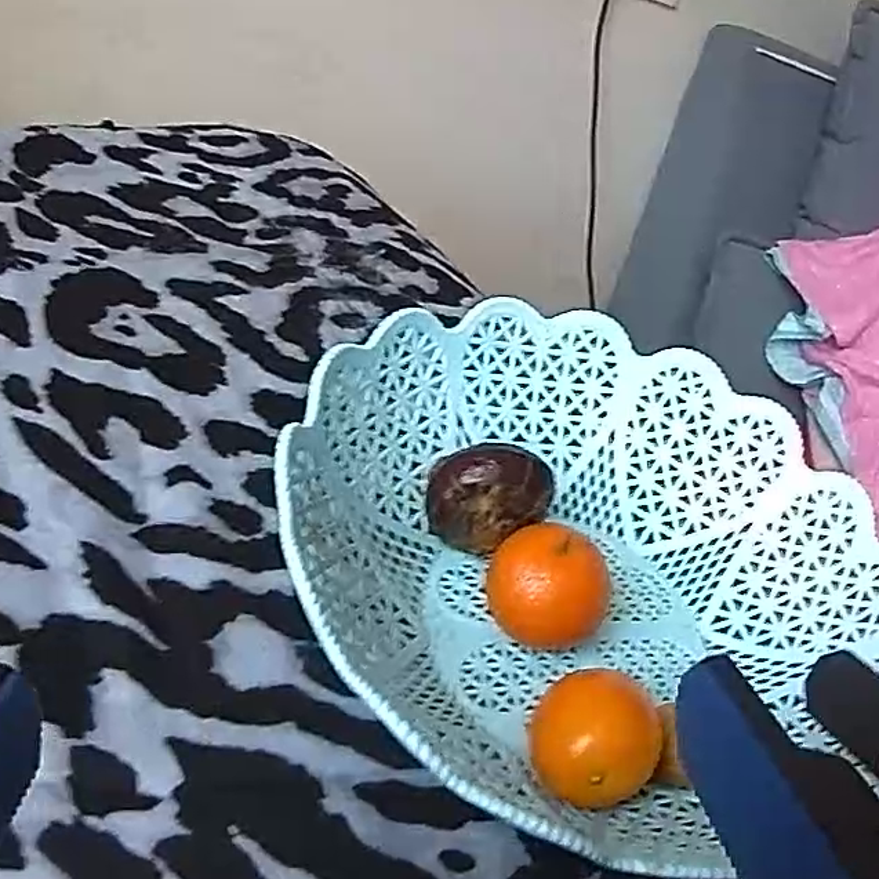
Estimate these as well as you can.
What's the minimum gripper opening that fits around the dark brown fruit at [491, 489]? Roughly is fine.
Around 4 centimeters, I'd say.
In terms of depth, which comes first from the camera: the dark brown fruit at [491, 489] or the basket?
It's the dark brown fruit.
